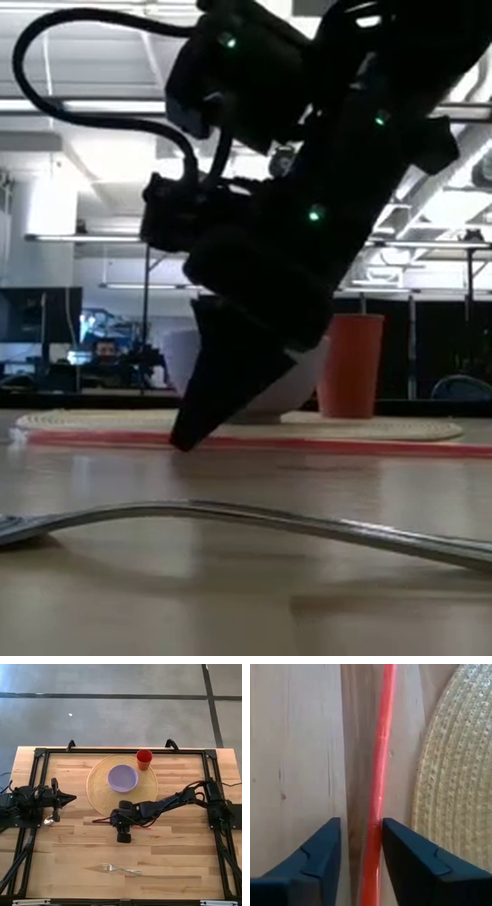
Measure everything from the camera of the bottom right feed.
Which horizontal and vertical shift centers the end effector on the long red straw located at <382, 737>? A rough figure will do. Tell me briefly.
Slide 10 mm right and 38 mm up.

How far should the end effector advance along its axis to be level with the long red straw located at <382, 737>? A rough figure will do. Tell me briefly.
21 mm.

